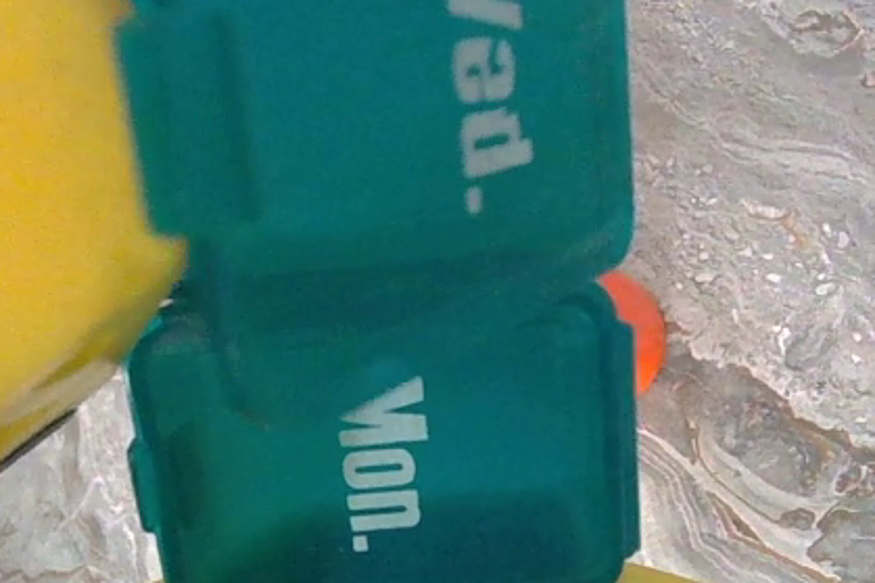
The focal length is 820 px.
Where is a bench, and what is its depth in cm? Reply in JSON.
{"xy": [867, 216], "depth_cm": 26.2}
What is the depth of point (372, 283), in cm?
6.2
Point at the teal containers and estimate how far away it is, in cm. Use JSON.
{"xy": [387, 467], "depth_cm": 6.6}
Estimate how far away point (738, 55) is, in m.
0.294
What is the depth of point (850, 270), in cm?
26.1
